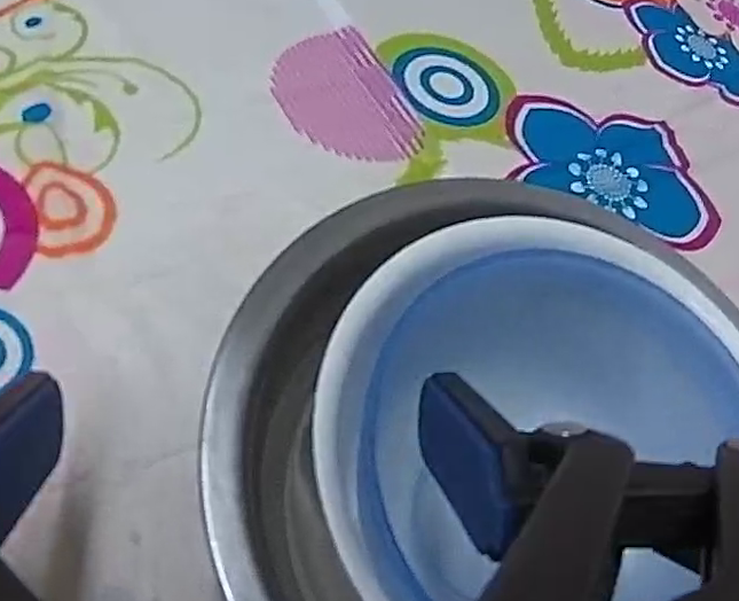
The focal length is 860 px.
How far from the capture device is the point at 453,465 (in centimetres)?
13.5

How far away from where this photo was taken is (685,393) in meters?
0.197

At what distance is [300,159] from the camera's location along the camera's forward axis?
0.833 ft

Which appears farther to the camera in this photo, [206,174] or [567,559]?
[206,174]

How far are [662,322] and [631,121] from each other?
14.5 cm

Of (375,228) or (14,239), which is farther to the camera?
(14,239)

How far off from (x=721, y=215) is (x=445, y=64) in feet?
0.389

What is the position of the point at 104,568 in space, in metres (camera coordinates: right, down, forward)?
(-0.056, 0.060, 0.174)

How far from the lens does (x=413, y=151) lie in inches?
10.60

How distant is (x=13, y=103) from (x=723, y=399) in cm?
21.1

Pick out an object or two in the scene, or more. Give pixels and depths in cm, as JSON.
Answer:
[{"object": "blue bowl", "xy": [539, 395], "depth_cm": 19.6}, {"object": "metal bowl", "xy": [275, 324], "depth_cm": 16.7}]

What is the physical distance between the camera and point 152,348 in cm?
20.7

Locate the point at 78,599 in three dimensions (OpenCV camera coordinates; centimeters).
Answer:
(-6.0, 6.6, 16.9)

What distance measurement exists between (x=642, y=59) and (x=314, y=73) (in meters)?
0.154

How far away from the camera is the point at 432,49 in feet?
0.990

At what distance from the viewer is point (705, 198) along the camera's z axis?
0.303m

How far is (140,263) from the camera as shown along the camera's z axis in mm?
218

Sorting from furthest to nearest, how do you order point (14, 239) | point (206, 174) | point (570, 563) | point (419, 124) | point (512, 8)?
point (512, 8) → point (419, 124) → point (206, 174) → point (14, 239) → point (570, 563)
